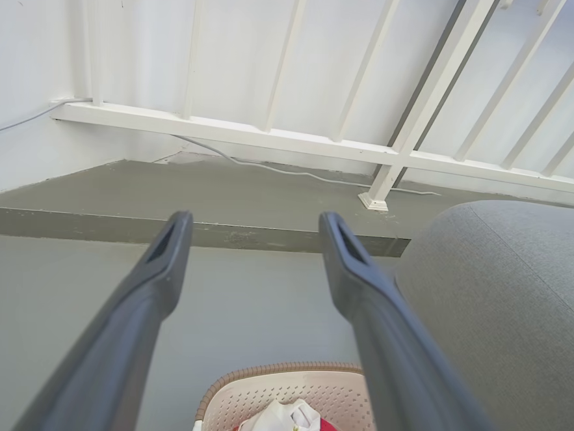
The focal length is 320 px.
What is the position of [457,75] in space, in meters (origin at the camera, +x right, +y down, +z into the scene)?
(0.491, -0.408, 0.965)

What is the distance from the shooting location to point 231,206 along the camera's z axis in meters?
0.808

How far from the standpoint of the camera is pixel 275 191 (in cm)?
92.5

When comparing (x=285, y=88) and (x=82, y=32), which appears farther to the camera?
(x=285, y=88)

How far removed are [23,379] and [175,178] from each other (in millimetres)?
540

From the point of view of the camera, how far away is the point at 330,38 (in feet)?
2.951

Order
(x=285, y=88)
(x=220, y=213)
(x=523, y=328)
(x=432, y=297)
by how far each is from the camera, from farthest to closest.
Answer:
1. (x=285, y=88)
2. (x=220, y=213)
3. (x=432, y=297)
4. (x=523, y=328)

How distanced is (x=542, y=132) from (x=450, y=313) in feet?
2.641

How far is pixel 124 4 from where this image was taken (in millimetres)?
613

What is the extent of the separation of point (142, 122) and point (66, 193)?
238 millimetres

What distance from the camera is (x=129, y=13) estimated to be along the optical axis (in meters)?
0.629

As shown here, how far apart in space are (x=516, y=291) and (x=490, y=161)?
772 mm

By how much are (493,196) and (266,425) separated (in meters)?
1.227

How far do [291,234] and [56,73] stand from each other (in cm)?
62.3

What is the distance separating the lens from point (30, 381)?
1.430 ft

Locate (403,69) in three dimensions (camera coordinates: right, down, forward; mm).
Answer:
(353, -447, 1002)

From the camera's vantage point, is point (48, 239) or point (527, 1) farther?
point (527, 1)

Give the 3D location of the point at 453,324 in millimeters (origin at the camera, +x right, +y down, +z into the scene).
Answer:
(273, 180, 566)

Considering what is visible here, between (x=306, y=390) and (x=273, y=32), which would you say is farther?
(x=273, y=32)

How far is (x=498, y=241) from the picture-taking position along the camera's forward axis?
1.781 ft

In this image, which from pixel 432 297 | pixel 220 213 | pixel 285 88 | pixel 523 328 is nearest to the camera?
pixel 523 328

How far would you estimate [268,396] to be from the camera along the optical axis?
46.6cm

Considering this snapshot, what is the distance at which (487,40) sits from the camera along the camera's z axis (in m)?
0.967
